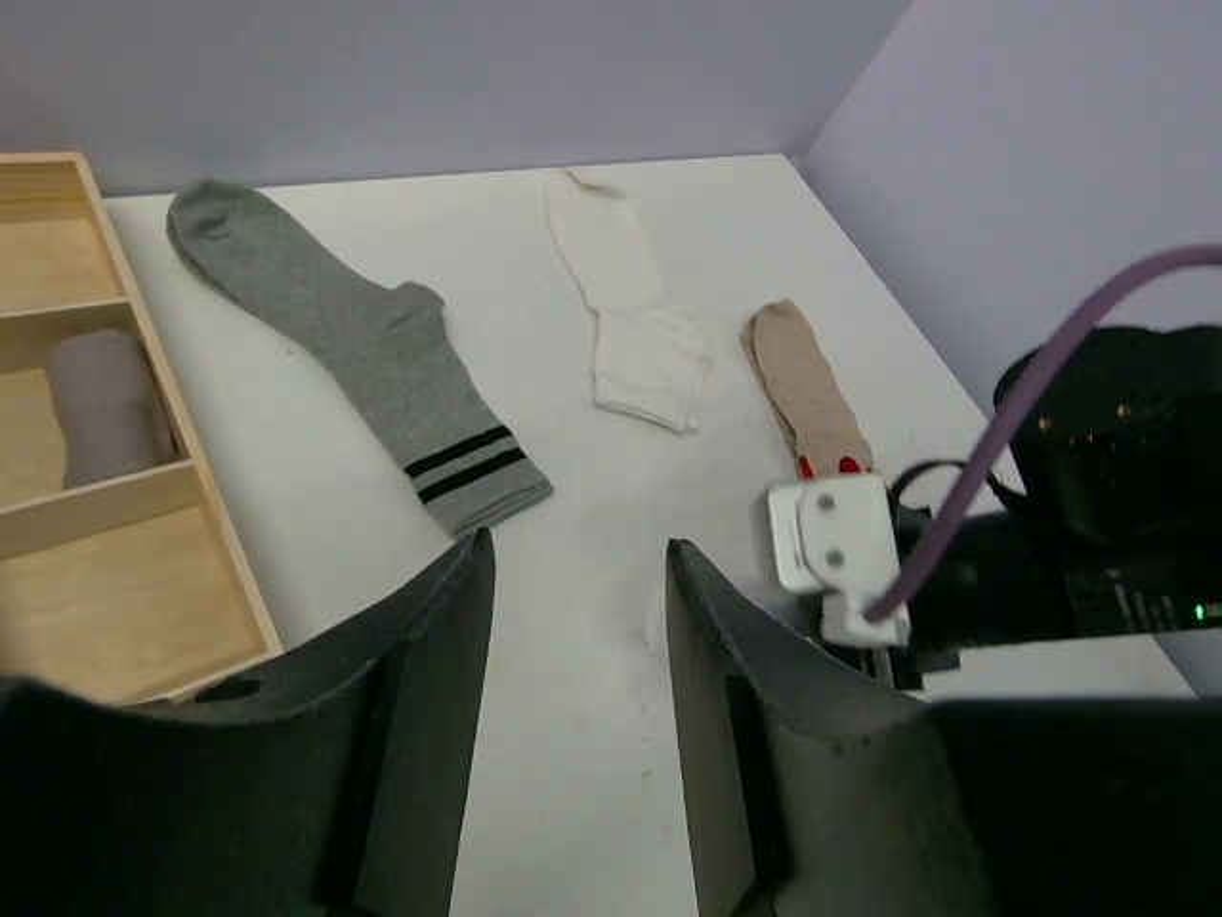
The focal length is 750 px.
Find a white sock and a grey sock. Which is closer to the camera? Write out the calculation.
White sock: at (652, 348), depth ≈ 60.5 cm
Grey sock: at (379, 339), depth ≈ 50.5 cm
Depths: 50.5 < 60.5
Answer: grey sock
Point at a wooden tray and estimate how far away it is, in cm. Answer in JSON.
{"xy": [128, 597], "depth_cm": 37.7}
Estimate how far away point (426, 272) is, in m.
0.56
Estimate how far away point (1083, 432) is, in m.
0.24
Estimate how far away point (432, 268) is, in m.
0.56
